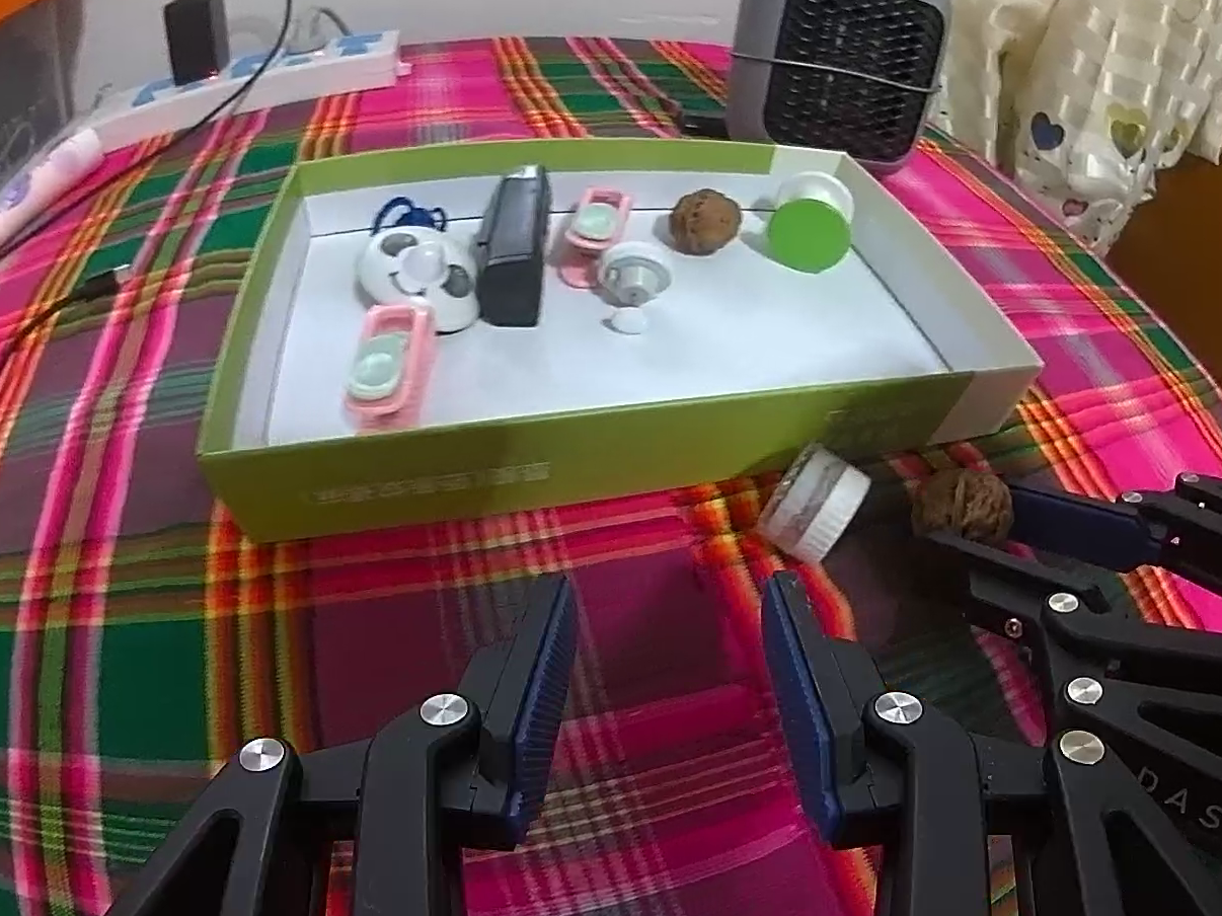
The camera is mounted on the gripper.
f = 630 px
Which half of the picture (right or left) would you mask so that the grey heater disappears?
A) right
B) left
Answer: A
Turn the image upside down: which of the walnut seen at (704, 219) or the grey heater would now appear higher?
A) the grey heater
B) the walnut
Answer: B
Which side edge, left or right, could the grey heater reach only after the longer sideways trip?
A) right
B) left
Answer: B
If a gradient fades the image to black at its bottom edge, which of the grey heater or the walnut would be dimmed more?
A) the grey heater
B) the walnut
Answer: B
